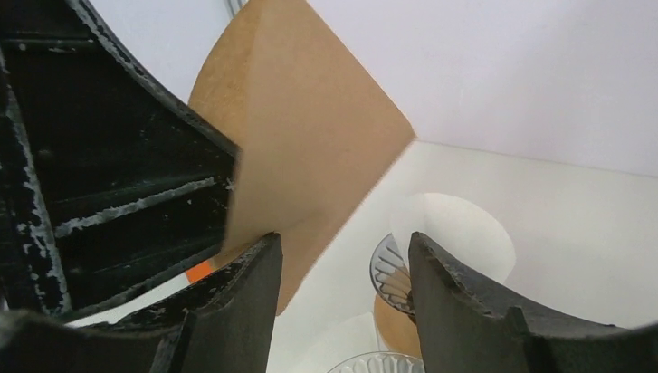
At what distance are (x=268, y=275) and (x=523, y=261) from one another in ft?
1.534

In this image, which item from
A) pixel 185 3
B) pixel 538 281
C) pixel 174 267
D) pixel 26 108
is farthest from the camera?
pixel 185 3

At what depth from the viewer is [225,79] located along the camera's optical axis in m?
0.119

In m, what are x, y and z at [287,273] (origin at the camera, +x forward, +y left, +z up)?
(0.150, 0.016, -0.034)

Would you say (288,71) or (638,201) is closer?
(288,71)

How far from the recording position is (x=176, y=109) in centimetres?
10.6

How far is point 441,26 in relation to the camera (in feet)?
2.089

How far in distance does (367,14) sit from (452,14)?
0.522 ft

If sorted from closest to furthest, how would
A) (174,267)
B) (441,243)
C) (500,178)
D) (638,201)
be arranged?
(174,267), (441,243), (638,201), (500,178)

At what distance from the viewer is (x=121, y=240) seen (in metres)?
0.106

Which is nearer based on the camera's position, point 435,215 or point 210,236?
point 210,236

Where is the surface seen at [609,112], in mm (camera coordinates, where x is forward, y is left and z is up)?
(556, -418, 110)

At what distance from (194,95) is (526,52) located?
601mm

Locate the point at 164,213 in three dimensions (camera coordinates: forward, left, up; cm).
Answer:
(11.4, 4.7, -0.8)

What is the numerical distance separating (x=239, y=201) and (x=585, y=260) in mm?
505

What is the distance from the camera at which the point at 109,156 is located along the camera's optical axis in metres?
0.100

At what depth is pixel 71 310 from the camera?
9.3 centimetres

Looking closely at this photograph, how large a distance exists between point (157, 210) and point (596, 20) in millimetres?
612

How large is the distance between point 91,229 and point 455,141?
72.2 cm

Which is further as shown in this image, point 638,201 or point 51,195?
point 638,201

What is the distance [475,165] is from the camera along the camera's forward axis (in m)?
0.687

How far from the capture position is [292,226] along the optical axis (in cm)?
14.3

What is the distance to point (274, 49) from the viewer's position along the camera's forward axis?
0.401 ft
